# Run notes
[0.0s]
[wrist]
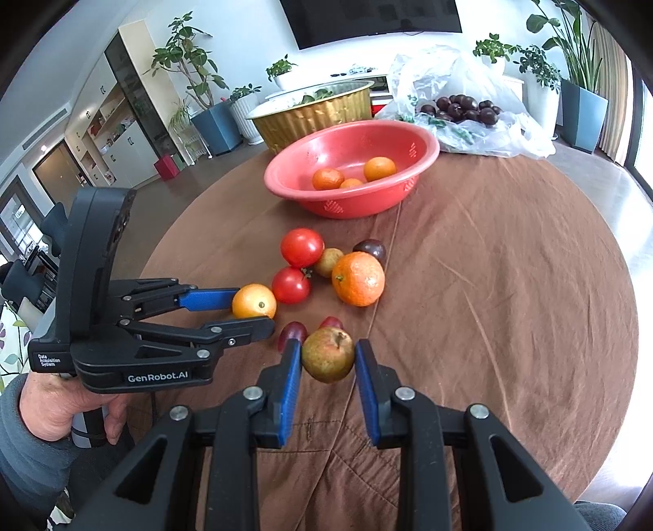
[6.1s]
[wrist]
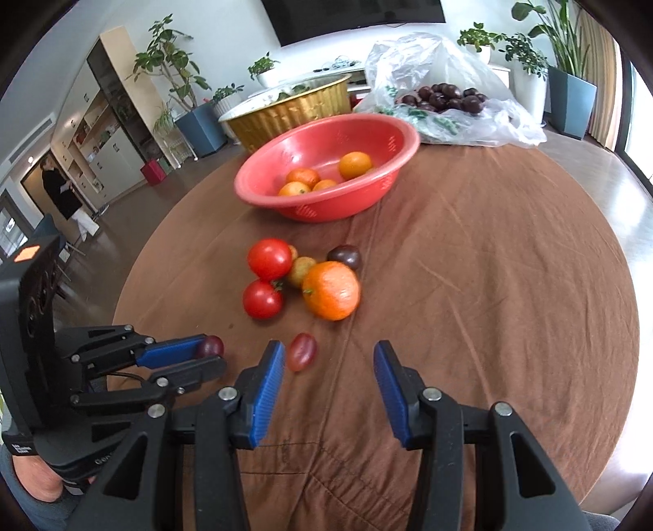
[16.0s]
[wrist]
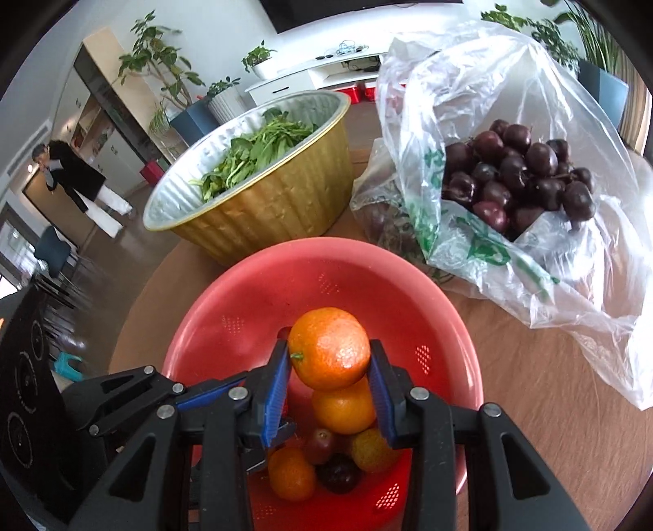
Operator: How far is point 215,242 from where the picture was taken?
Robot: About 0.195 metres
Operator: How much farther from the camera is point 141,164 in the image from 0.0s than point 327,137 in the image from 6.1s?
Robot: 2.297 metres
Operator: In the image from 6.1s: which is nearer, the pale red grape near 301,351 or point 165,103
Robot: The pale red grape near 301,351
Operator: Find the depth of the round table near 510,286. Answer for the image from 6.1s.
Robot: About 0.151 metres
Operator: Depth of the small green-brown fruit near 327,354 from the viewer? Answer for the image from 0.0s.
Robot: About 0.110 metres
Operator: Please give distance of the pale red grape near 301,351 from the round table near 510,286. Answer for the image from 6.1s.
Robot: About 0.158 metres
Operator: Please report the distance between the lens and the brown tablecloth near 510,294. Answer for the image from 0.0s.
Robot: About 0.158 metres
